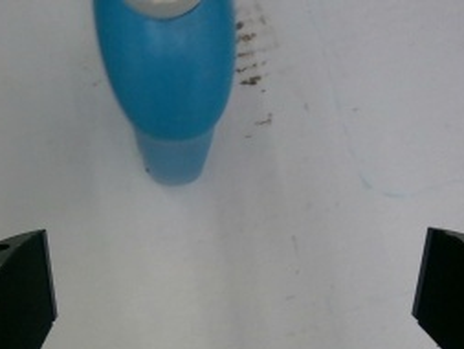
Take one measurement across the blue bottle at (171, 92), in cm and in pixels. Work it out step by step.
Physical size ≈ 4.3 cm
Endpoints: (114, 92), (228, 92)
Size in the image = 228 - 114 = 114 px
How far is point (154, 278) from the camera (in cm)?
29.3
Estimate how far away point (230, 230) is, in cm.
29.7
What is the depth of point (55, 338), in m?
0.29
